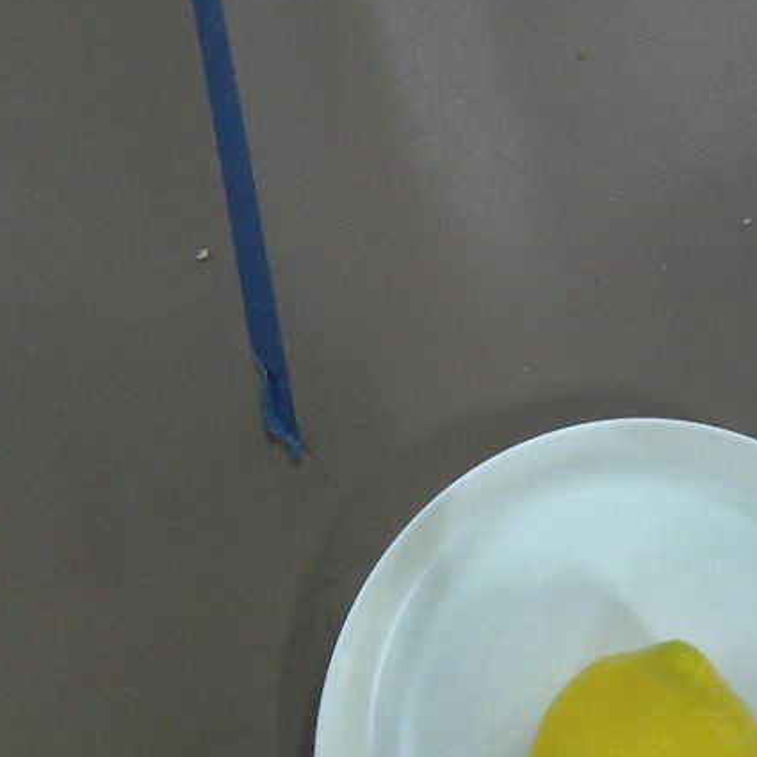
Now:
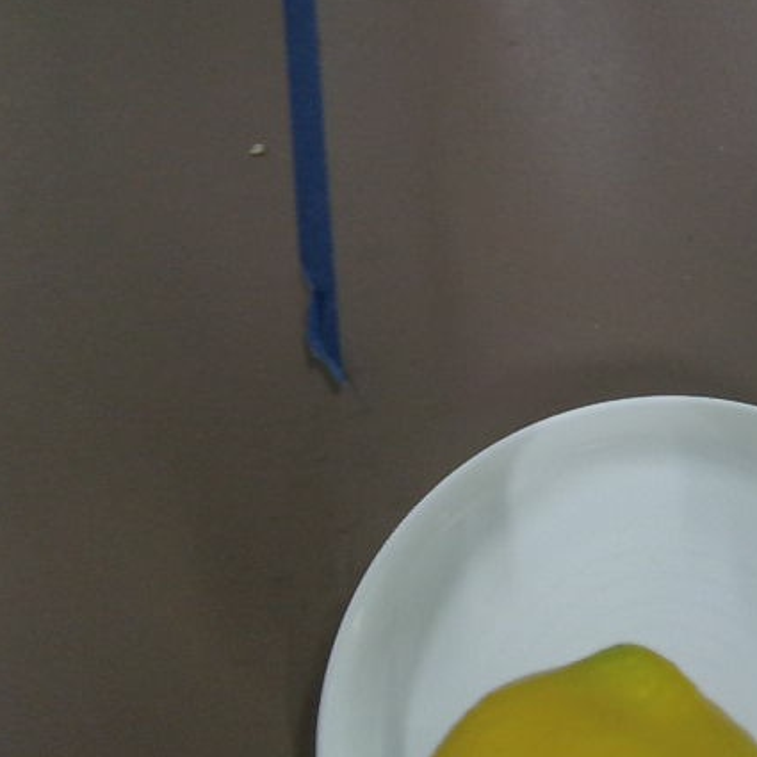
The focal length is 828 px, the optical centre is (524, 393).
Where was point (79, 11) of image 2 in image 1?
out of view
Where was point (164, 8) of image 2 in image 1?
out of view
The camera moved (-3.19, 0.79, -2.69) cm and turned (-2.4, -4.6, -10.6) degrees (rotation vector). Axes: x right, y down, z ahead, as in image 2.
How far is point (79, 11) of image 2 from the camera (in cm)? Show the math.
In image 1: out of view, so can't triangulate
Depth by eye ≈ 28.1 cm
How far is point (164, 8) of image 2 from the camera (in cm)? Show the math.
In image 1: out of view, so can't triangulate
Depth by eye ≈ 28.0 cm
